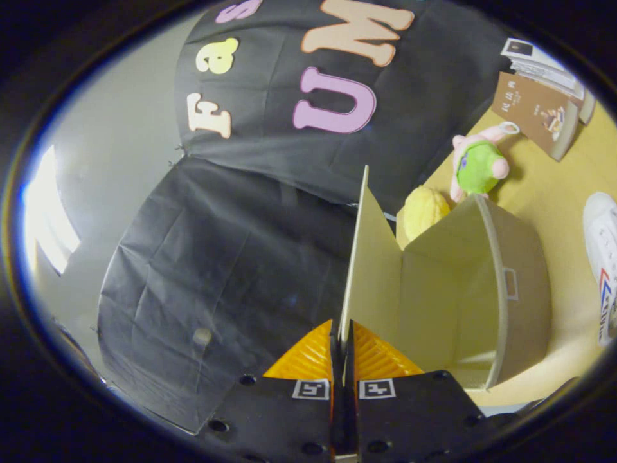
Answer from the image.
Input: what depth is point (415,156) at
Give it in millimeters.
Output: I'd say 705 millimeters.
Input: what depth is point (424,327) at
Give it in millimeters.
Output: I'd say 257 millimeters.
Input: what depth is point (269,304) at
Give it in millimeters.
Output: I'd say 739 millimeters.
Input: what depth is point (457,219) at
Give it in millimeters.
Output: I'd say 240 millimeters.
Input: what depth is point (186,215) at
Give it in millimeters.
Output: I'd say 886 millimeters.
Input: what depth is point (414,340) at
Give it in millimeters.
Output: I'd say 244 millimeters.
